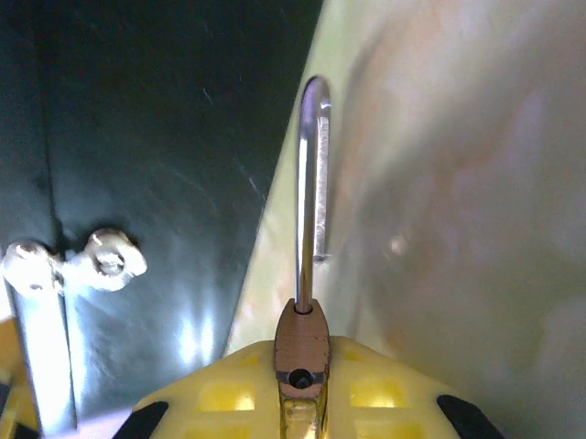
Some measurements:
Measured in 3D, the distance from pixel (x=355, y=330) to the silver shackle at (x=311, y=183) is 44 millimeters.
Measured in 3D, the distance from the padlock at (x=303, y=343) to pixel (x=443, y=228) is 39 millimeters.
Measured in 3D, the distance from pixel (x=339, y=227) to pixel (x=255, y=377) is 47 millimeters.
Measured in 3D, the distance from pixel (x=212, y=209) to pixel (x=311, y=99) is 62 millimeters.
Between pixel (x=339, y=227) and pixel (x=443, y=228), the one that lies farther from the camera is pixel (x=339, y=227).
Measured from the camera, the padlock at (x=303, y=343) is 80 millimeters away.
